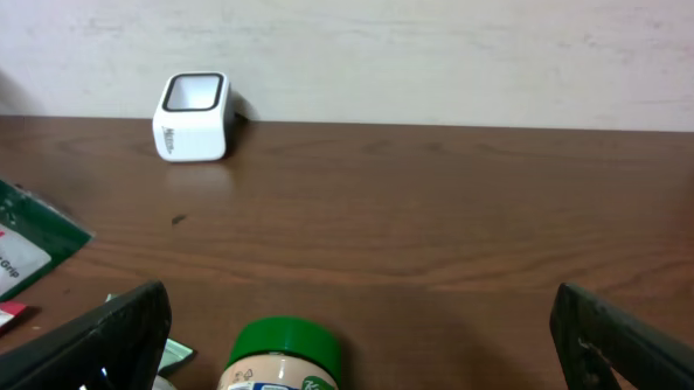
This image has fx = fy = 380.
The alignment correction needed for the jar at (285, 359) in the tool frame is 1.4 in to the left and 3.7 in down.
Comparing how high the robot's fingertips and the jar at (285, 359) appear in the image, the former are higher.
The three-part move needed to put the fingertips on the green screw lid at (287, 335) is 1.5 in to the left, 3.6 in down and 3.1 in forward.
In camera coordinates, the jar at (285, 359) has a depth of 7.6 in.
